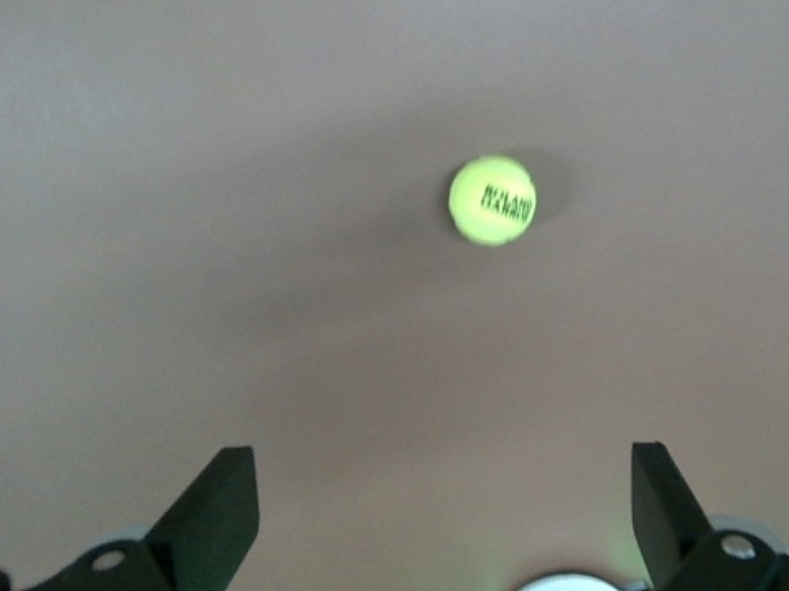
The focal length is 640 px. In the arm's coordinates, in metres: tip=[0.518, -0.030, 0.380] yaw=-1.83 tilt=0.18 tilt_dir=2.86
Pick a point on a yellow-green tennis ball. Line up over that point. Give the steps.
Yellow-green tennis ball: pixel (491, 191)
Where the gripper would land: (469, 167)
Gap right in the picture ≈ 0.016 m
Gap up in the picture ≈ -0.015 m
Picture right, in the arm's axes = (cos(yaw), sin(yaw)) = (cos(-1.83), sin(-1.83)) = (-0.256, -0.967)
Picture up, in the arm's axes = (-sin(yaw), cos(yaw)) = (0.967, -0.256)
Move = gap right × picture right + gap up × picture up = 0.016 × (-0.256, -0.967) + (-0.015) × (0.967, -0.256) = (-0.019, -0.012) m
New position = tip + move = (0.518, -0.030) + (-0.019, -0.012) = (0.499, -0.042) m
Distance to move = √((-0.019)² + (-0.012)²) = 0.022 m
Lined up to begin with (within 0.02 m)? 0.022 ≥ 0.02, so no
